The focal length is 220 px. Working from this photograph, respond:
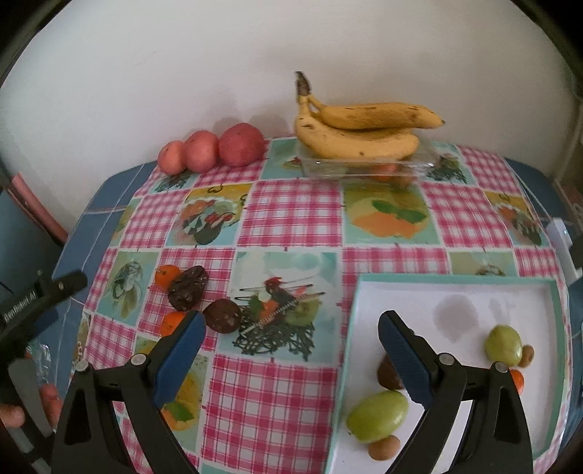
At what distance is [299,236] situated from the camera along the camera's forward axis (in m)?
0.255

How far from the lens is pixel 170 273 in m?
0.235

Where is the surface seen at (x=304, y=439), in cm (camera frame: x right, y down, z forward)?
(1.2, 16.8, 14.7)

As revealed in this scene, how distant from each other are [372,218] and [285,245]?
0.107 meters

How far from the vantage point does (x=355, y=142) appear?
238 mm

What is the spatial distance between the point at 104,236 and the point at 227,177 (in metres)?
0.296

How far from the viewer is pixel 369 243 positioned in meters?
0.234

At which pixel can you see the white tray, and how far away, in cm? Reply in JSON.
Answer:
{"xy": [456, 288], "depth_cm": 18.3}

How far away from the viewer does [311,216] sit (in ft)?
0.878

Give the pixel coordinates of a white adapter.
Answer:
[563, 240]

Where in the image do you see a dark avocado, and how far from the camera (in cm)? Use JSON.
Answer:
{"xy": [388, 374], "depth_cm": 14.3}

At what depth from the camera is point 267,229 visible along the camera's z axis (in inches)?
10.60

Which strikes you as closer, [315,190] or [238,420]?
[238,420]

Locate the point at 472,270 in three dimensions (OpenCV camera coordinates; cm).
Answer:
(20.6, 2.2, 19.0)

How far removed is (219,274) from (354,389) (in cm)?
19.0

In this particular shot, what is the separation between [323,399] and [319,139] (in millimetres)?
274

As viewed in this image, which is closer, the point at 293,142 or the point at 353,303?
the point at 353,303

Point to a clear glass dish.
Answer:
[368, 166]

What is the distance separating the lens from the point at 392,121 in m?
0.238

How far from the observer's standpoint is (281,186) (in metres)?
0.314
